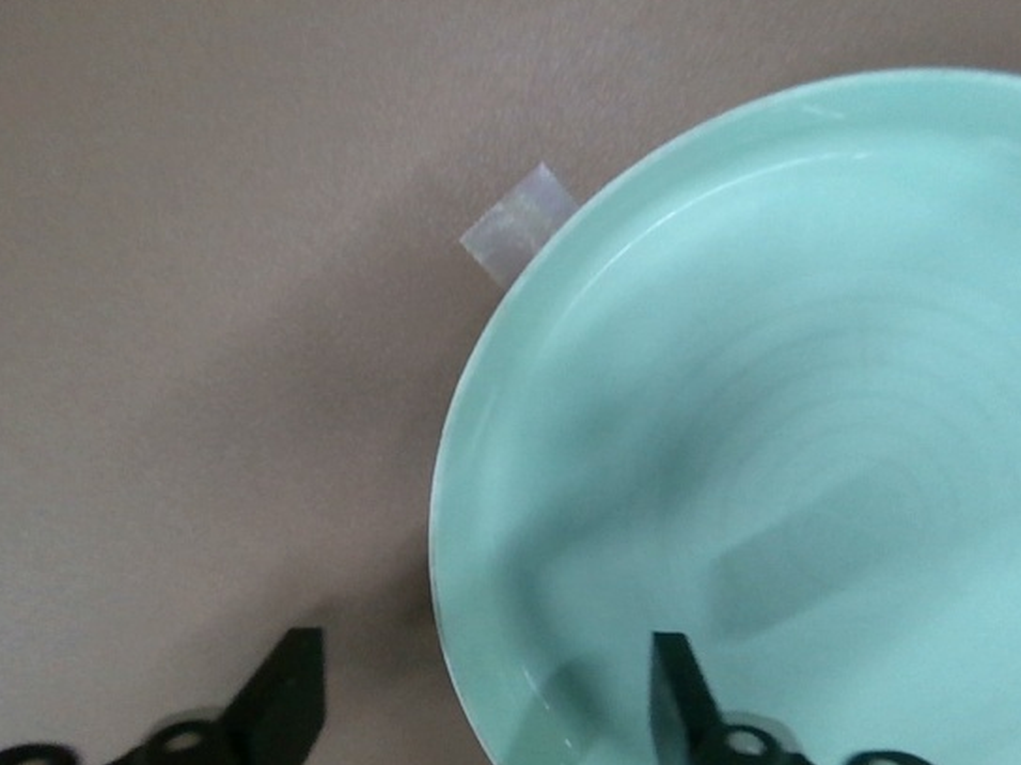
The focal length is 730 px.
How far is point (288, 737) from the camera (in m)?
0.135
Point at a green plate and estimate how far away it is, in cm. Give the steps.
Location: (792, 414)
Opposite edges: (779, 94), (779, 718)
Apparent span = 718 − 94 = 624 px
Real span ≈ 13.0 cm
Distance = focal length × real span ÷ apparent span = 730 × 13.0 ÷ 624 = 15.2 cm
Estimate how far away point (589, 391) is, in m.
0.149
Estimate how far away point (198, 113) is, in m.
0.146
